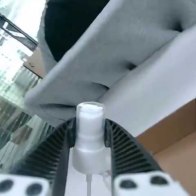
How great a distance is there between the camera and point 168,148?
0.301 m

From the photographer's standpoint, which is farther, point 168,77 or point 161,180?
point 168,77

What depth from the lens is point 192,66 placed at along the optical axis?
14.28 inches

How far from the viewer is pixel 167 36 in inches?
18.49

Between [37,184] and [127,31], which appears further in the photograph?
[127,31]

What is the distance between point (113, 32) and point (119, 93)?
0.168m

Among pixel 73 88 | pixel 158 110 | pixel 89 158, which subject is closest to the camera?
pixel 89 158

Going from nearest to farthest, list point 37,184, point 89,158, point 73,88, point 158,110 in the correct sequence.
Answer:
point 37,184 → point 89,158 → point 158,110 → point 73,88

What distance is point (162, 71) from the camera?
42.6cm

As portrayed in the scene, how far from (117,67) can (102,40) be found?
0.329 ft

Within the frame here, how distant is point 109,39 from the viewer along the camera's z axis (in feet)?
1.444

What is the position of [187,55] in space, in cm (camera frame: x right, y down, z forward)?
(18.9, -8.9, 39.4)

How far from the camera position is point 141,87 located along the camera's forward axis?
1.484 ft

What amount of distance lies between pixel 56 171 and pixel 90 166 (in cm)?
5.1

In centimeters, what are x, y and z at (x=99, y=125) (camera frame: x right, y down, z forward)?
(0.1, 2.0, 13.0)

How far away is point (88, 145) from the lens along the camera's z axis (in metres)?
0.131

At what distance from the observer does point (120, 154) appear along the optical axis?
0.321 feet

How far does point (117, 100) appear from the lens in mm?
505

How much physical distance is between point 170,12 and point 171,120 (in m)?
0.285

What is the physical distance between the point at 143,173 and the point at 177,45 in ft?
1.409

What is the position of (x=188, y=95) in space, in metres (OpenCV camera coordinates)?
(0.159, -0.005, 0.328)

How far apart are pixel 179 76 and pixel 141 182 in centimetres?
34.0
